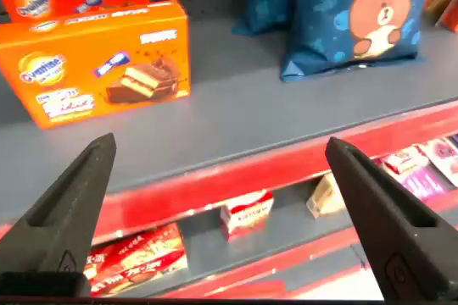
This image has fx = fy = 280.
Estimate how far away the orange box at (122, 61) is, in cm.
27.1
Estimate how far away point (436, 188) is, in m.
0.61
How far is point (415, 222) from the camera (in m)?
0.08
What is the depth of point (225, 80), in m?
0.37
